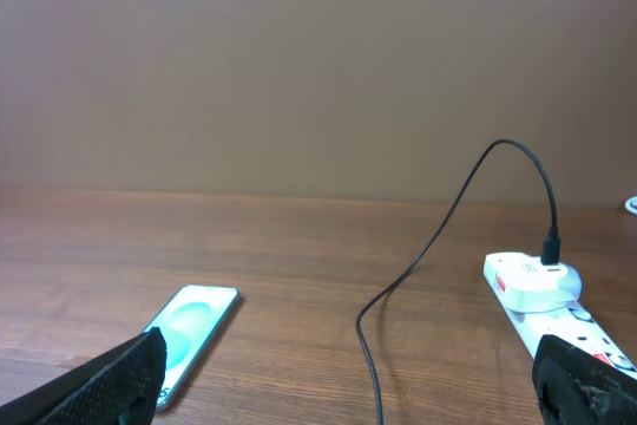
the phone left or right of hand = left
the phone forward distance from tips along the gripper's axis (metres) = 0.223
